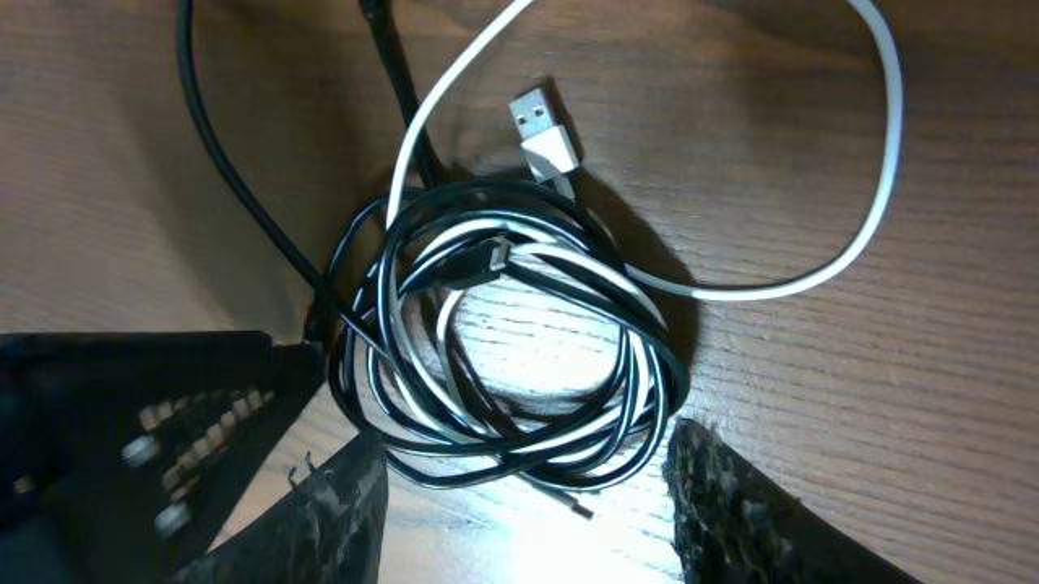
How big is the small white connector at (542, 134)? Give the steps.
Physical size ≈ 2.6 cm
Edge pixels: (526, 94), (559, 176)
Size in pixels = √((559 - 526)² + (176 - 94)²) = 88 px
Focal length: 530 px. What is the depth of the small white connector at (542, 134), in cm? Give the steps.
Depth = focal length × physical size / size in pixels = 530 × 2.6 / 88 = 15.7 cm
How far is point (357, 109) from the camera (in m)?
0.178
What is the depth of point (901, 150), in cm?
13.3
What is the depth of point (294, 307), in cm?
21.2
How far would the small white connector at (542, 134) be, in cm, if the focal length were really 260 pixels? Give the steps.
Depth = focal length × physical size / size in pixels = 260 × 2.6 / 88 = 7.7 cm
